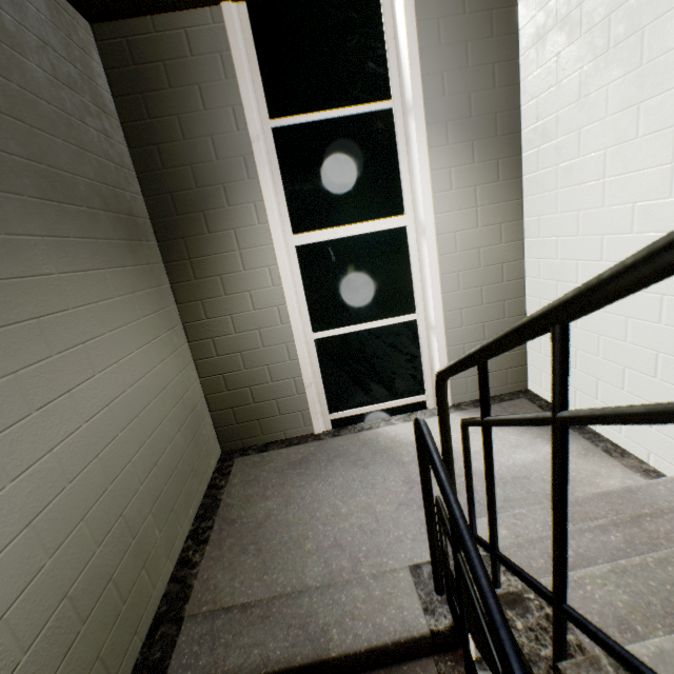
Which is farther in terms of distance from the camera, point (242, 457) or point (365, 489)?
point (242, 457)

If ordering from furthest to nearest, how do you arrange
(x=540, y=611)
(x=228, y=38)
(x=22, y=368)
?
1. (x=228, y=38)
2. (x=22, y=368)
3. (x=540, y=611)

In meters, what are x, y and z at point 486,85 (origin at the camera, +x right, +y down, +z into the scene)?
(1.14, -1.93, 2.58)

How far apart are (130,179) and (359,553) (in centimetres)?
288

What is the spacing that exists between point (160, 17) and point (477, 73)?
2.29 meters

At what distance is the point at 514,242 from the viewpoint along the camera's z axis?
291 centimetres

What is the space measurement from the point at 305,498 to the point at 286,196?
2.37 m

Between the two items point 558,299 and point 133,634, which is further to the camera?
point 133,634

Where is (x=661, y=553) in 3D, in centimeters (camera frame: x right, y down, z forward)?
(106, 71, 110)

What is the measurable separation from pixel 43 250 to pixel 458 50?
2989mm

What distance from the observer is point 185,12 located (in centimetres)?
230

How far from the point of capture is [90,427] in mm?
1556

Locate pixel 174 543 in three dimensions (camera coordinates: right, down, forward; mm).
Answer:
(-996, 1267, 2062)

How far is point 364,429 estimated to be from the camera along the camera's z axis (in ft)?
10.2

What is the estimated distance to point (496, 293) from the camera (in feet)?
9.88

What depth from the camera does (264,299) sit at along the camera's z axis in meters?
2.84

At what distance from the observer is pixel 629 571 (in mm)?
1065

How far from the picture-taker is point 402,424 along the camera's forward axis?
10.0ft

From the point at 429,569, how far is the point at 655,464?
1.59 meters

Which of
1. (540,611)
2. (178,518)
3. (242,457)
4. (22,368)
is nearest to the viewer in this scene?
(540,611)

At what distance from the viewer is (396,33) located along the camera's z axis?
2543 millimetres

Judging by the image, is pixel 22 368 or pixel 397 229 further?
pixel 397 229

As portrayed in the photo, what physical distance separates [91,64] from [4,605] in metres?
2.89
